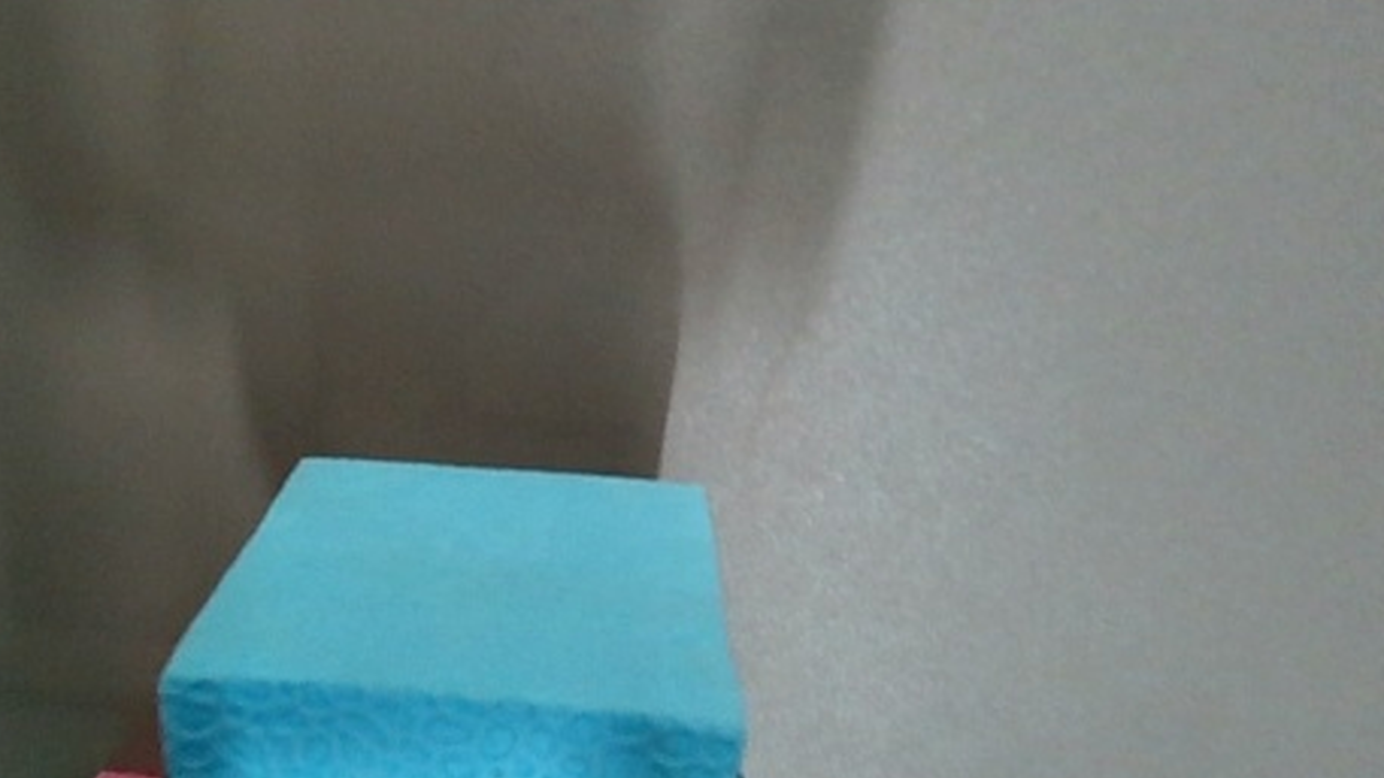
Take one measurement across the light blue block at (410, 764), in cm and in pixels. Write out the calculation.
Real span ≈ 5.7 cm
Edge pixels: (168, 764), (740, 764)
Span in pixels = 740 − 168 = 572 px
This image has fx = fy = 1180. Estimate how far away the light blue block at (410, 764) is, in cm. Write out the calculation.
Depth = focal length × real span / span in pixels = 1180 × 5.7 / 572 = 11.8 cm
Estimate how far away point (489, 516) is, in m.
0.150
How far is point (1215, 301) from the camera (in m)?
0.175
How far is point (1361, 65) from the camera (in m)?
0.160
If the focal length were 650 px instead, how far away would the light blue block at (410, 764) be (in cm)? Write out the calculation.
Depth = focal length × real span / span in pixels = 650 × 5.7 / 572 = 6.5 cm
